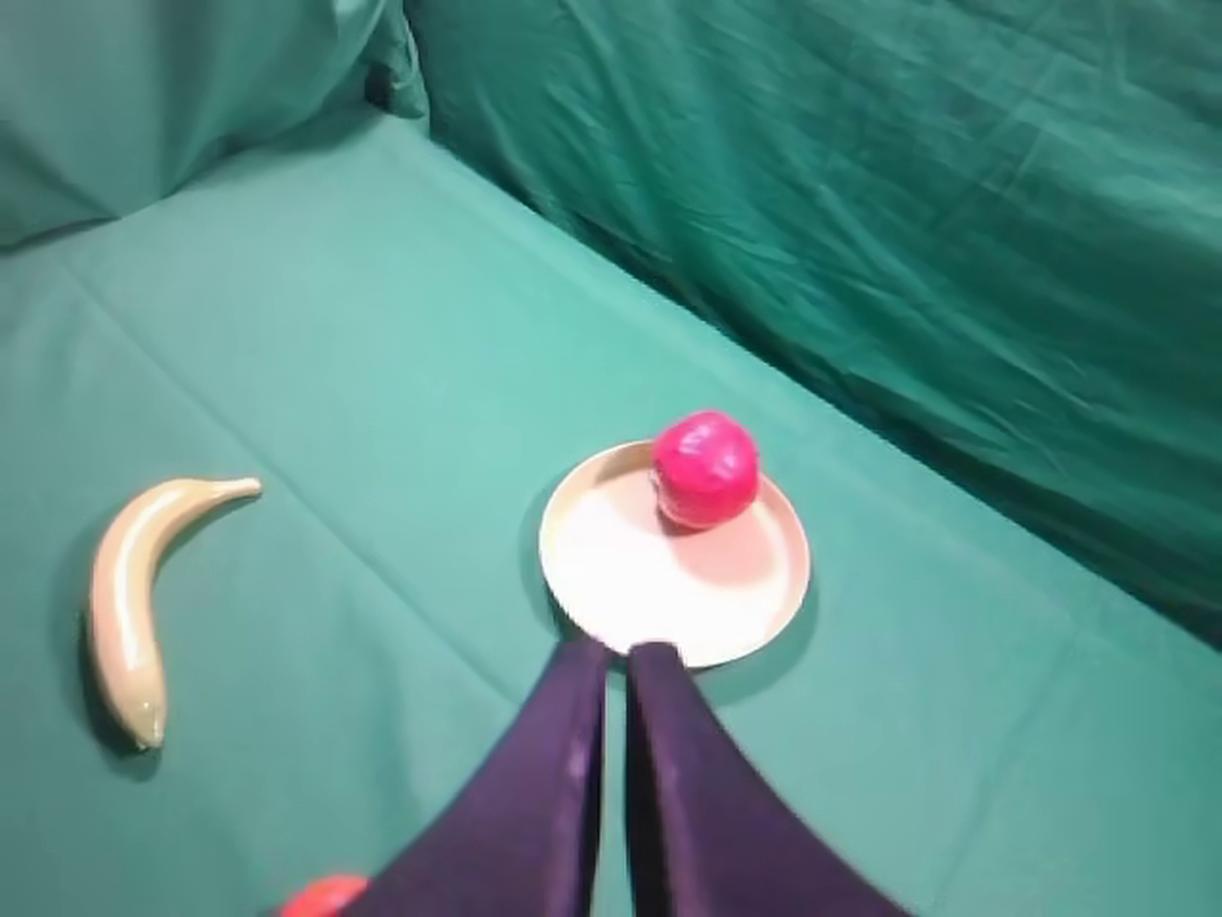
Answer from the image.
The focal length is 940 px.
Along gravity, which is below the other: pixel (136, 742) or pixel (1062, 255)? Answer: Pixel (136, 742)
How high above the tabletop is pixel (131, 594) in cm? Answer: 3 centimetres
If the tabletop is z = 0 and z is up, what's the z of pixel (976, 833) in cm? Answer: 0 centimetres
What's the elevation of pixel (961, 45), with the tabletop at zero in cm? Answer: 28 centimetres
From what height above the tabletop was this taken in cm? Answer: 56 centimetres
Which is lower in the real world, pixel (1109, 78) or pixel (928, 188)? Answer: Pixel (928, 188)
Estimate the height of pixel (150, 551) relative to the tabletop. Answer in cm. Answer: 2 centimetres
